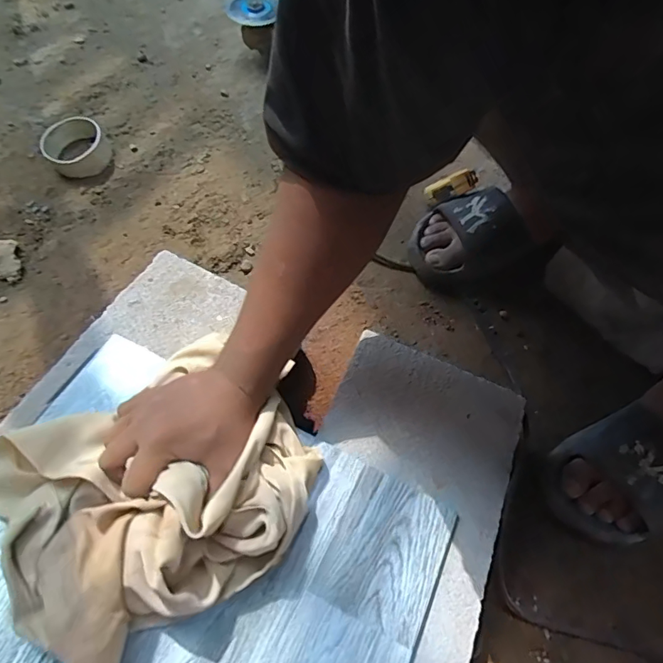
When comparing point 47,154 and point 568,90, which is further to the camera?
point 47,154

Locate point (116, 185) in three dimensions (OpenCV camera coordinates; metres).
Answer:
(-0.331, -0.225, 0.722)

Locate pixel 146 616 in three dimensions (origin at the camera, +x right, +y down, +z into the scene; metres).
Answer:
(-0.145, 0.223, 0.377)

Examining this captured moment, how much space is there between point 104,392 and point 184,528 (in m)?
0.199

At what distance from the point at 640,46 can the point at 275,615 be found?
1.455ft

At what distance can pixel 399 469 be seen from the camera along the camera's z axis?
18.22 inches

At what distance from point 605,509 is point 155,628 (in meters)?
0.461

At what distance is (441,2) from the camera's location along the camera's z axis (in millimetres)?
195

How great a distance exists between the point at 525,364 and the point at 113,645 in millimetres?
519

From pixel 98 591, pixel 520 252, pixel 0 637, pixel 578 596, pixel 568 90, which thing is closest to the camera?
pixel 568 90

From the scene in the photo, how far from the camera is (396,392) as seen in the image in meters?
0.502

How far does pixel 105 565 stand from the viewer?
0.348 m

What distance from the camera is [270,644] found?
1.269 ft

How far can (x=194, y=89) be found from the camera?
0.805 meters

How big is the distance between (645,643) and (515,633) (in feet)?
0.443

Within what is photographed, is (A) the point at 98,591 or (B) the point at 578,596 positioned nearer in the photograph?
(A) the point at 98,591

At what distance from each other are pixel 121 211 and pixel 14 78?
0.383 meters

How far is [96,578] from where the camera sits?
34.4 centimetres

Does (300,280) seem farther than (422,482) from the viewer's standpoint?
No

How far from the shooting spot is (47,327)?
0.605 meters

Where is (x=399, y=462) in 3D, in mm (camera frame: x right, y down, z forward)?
(68, 130, 467)

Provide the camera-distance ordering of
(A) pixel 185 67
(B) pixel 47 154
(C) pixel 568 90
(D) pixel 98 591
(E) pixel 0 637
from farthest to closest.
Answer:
(A) pixel 185 67 > (B) pixel 47 154 > (E) pixel 0 637 > (D) pixel 98 591 > (C) pixel 568 90

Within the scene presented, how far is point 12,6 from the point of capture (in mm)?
913
